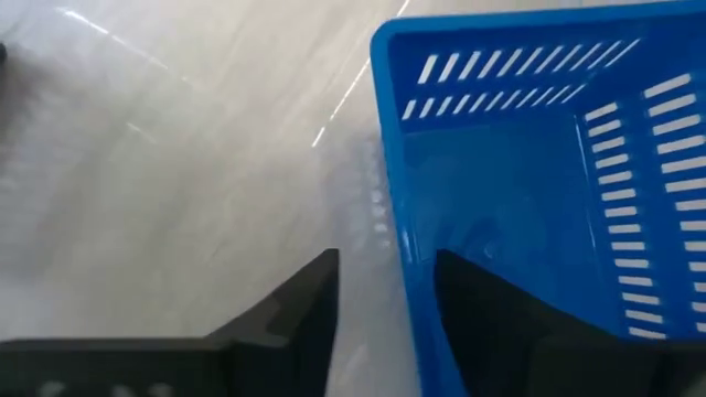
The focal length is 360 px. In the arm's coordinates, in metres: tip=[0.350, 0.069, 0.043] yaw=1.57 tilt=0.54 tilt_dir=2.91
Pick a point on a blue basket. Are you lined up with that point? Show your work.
Blue basket: at (541, 104)
Spot straight below the gripper: (368, 265)
Gap right in the image ~ 0.078 m
Gap up in the image ~ 0.071 m
Image right, in the arm's axes = (cos(yaw), sin(yaw)) = (cos(1.57), sin(1.57)) = (0.001, 1.000)
Image up, in the arm's axes = (-sin(yaw), cos(yaw)) = (-1.000, 0.001)
Move = gap right * image right + gap up * image up = 0.078 * (0.001, 1.000) + 0.071 * (-1.000, 0.001) = (-0.071, 0.078) m
New position = tip + move = (0.350, 0.069) + (-0.071, 0.078) = (0.279, 0.147) m
Distance to move = sqrt((-0.071)**2 + 0.078**2) = 0.105 m
Lined up (within 0.02 m)? 0.105 >= 0.02, so no
